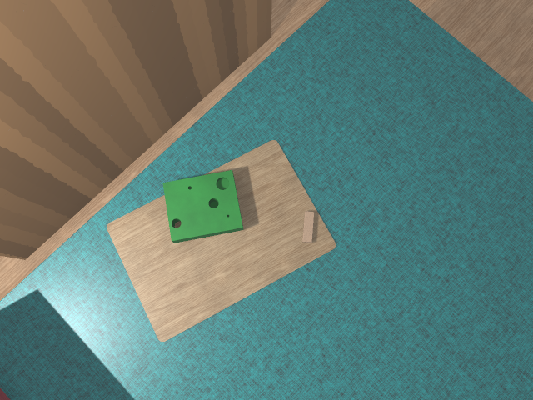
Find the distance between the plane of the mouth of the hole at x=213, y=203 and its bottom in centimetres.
~2.9 centimeters
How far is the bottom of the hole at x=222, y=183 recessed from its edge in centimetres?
~1.2 centimeters
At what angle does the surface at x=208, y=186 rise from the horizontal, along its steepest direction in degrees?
~0 degrees
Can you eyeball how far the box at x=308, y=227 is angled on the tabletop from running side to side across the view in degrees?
~84 degrees
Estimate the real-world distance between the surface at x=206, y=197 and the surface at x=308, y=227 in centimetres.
~23.3 centimeters
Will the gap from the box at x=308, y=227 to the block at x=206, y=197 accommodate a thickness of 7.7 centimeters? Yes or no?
yes
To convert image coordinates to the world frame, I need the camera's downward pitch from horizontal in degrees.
~77 degrees
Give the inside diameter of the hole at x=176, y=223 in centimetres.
~2.1 centimeters
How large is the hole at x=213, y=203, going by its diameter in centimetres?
~2.2 centimeters
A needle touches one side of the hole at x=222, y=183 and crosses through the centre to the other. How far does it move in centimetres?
~2.9 centimeters
